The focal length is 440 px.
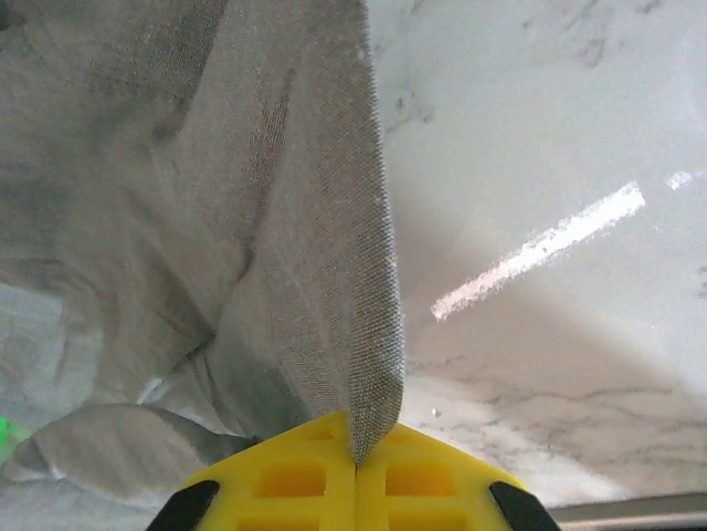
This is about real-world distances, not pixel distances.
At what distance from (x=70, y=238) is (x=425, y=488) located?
10.57 inches

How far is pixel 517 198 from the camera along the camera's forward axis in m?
0.145

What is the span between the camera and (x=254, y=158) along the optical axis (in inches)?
6.05

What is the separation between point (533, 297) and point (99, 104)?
0.653 ft

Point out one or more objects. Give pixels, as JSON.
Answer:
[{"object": "fabric", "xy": [331, 277]}]

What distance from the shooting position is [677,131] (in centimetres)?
11.6

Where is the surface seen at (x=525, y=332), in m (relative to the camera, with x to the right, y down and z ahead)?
(0.070, 0.026, 0.176)

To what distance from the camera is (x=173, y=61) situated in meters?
0.163

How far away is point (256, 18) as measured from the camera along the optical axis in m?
0.129

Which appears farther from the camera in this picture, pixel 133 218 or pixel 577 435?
pixel 133 218

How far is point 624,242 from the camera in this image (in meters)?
0.140

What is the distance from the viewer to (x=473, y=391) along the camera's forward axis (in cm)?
20.9

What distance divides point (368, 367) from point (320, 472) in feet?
0.062

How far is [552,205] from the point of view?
0.141 metres

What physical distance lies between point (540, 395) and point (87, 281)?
0.273 m

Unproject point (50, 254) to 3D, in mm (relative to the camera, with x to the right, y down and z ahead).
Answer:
(-194, -9, 275)

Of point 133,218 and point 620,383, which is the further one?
point 133,218

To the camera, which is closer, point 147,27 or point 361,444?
point 361,444
